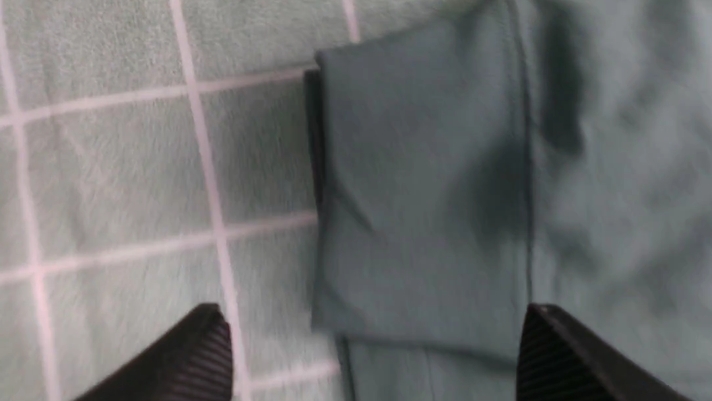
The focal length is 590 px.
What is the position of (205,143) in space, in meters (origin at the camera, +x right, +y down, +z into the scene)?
(-0.041, -0.016, 0.165)

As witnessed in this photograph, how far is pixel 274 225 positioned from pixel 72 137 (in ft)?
0.194

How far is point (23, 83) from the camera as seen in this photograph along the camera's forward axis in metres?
0.164

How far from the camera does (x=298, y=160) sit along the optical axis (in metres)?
0.165

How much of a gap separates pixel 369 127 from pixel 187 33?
2.33 inches

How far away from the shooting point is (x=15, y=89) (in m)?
0.164

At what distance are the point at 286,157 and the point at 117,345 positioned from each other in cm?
6.6

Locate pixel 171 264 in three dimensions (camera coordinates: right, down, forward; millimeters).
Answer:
(-49, 17, 161)

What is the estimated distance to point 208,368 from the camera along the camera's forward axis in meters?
0.100

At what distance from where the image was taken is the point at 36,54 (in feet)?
0.541

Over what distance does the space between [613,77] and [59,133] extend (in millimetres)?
152

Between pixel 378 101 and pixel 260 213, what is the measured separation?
4.4 centimetres

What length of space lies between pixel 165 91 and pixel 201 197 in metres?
0.031

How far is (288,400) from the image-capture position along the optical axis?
159 millimetres

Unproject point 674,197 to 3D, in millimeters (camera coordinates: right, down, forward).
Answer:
(87, -1, 162)

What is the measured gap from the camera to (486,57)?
0.160m

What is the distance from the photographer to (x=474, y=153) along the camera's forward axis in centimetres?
15.9

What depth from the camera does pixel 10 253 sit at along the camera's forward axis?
0.524 feet
